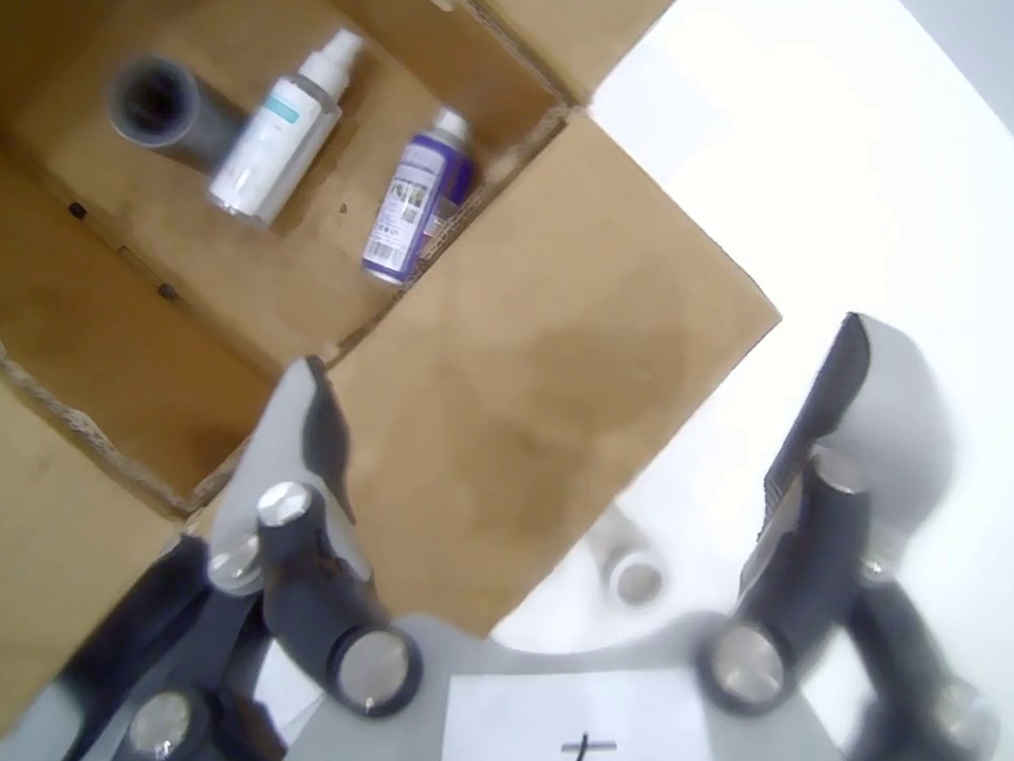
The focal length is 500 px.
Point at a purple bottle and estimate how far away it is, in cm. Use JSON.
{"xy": [418, 196], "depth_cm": 30.2}
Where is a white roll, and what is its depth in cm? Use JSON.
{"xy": [632, 565], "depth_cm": 37.8}
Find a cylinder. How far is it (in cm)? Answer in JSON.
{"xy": [161, 108], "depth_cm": 27.5}
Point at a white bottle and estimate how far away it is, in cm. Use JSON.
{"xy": [273, 142], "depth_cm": 29.5}
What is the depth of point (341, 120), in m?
0.332
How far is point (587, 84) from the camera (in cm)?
19.2
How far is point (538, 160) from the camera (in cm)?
19.6
